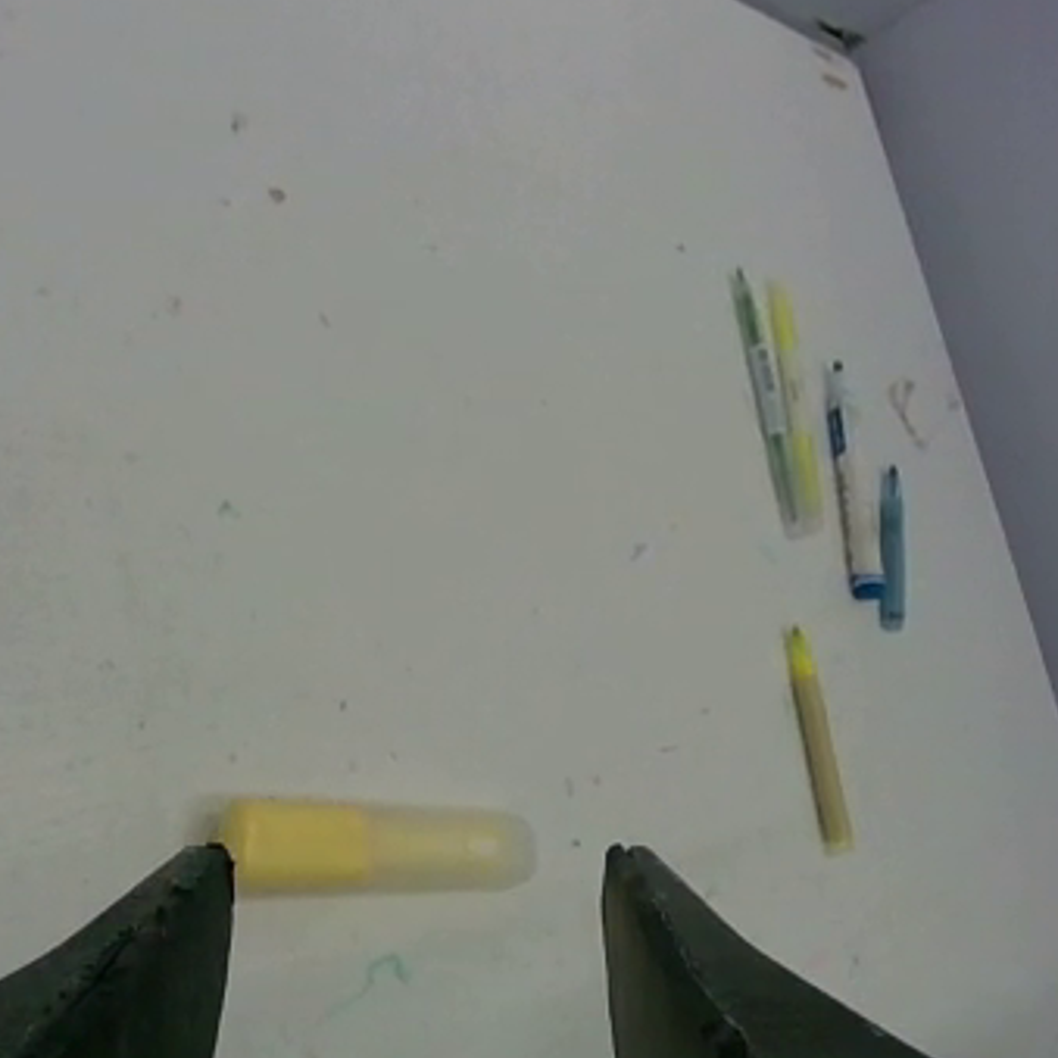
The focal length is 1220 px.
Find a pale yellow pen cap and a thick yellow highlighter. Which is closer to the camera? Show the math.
Pale yellow pen cap: pixel (288, 844), depth ≈ 33.4 cm
Thick yellow highlighter: pixel (831, 803), depth ≈ 54.9 cm
Comparison: 33.4 < 54.9
Closer: pale yellow pen cap
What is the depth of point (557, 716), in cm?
44.9
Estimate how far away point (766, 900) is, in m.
0.506
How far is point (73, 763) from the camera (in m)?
0.318
